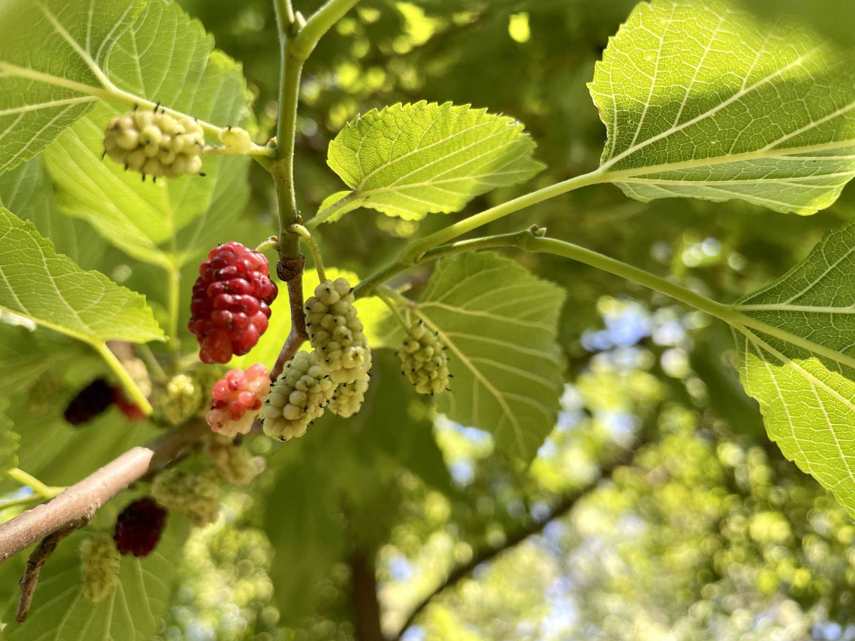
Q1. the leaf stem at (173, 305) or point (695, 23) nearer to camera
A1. point (695, 23)

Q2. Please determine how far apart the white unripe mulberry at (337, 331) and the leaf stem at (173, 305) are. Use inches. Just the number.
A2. 3.5

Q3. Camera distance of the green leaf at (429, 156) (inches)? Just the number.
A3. 6.4

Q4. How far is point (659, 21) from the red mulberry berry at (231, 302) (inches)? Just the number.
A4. 3.2

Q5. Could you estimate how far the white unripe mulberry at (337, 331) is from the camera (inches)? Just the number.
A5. 5.9

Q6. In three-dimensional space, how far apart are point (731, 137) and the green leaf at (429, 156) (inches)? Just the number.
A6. 2.0

